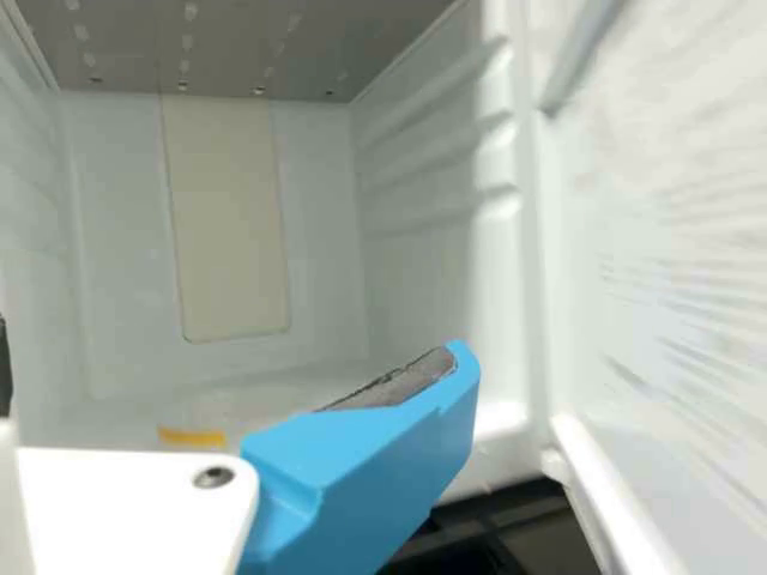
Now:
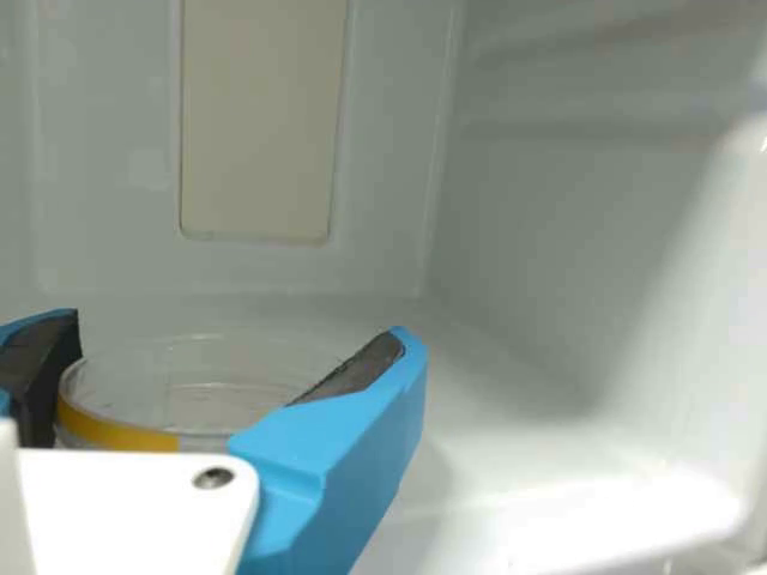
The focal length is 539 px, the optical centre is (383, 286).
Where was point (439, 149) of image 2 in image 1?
[357, 249]
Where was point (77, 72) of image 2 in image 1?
[106, 247]
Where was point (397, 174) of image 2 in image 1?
[331, 271]
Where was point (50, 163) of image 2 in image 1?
[94, 308]
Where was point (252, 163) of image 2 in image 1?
[228, 283]
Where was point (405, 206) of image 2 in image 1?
[342, 292]
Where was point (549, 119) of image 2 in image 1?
[407, 217]
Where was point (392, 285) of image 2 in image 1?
[345, 351]
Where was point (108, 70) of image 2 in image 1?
[126, 242]
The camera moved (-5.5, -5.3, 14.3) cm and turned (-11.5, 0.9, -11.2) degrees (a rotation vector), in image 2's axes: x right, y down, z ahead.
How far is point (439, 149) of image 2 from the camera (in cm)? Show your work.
Match in image 1: (357, 249)
Lens distortion: small
Corrected for the turn = (357, 249) rotated by (11.5, -0.9, 11.2) degrees = (366, 132)
Disparity in x = 366 − 439 = -73 px
Pixels from centre = 366 − 383 = -17 px
Depth = (focal length × move right − pixels from centre × move ahead) ÷ disparity = (539 × (-5.5) − (-17) × 14.3) ÷ (-73) = (-2964.5 − (-243.1)) ÷ (-73) = -2721.4 ÷ (-73) = 37.3 cm
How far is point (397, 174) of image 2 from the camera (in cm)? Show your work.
Match in image 1: (331, 271)
Lens distortion: small
Corrected for the turn = (331, 271) rotated by (11.5, -0.9, 11.2) degrees = (336, 150)
Disparity in x = 336 − 397 = -61 px
Pixels from centre = 336 − 383 = -47 px
Depth = (focal length × move right − pixels from centre × move ahead) ÷ disparity = (539 × (-5.5) − (-47) × 14.3) ÷ (-61) = (-2964.5 − (-672.1)) ÷ (-61) = -2292.4 ÷ (-61) = 37.6 cm
